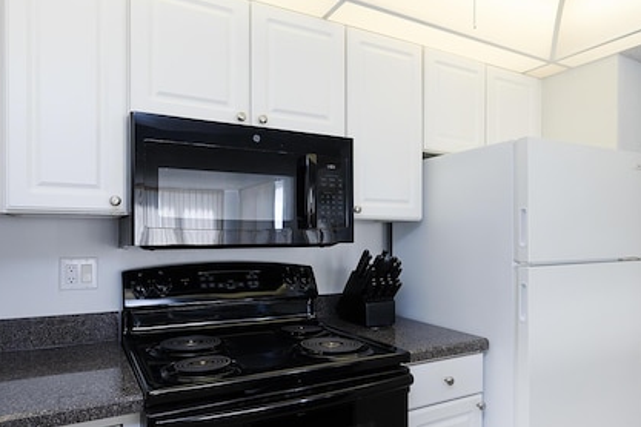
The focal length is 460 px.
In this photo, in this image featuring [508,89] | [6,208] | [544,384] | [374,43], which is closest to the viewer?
[6,208]

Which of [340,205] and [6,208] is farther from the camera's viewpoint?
[340,205]

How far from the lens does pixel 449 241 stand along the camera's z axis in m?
1.94

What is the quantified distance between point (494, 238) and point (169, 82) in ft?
4.20

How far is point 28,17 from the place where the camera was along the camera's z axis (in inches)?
52.5

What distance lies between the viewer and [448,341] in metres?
1.68

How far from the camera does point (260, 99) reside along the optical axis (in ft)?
5.51

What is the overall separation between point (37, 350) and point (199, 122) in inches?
37.4

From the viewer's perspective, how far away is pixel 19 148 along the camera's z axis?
51.7 inches

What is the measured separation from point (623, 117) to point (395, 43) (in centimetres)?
115

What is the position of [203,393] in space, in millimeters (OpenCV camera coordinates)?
(-298, 460, 1139)

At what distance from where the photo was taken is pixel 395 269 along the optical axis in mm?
1948

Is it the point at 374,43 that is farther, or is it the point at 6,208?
the point at 374,43

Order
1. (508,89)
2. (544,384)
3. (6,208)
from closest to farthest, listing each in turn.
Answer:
(6,208), (544,384), (508,89)

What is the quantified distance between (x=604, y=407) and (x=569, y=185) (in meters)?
0.90

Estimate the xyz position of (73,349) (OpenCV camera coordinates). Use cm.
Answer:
(-85, 47, 153)

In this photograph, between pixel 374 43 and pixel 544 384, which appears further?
pixel 374 43

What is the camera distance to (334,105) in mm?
1835

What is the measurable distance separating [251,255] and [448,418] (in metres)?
0.99

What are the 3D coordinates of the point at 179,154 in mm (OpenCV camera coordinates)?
(-463, -191, 1498)

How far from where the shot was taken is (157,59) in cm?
151

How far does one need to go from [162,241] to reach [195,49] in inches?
26.0

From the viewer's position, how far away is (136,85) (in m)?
1.48
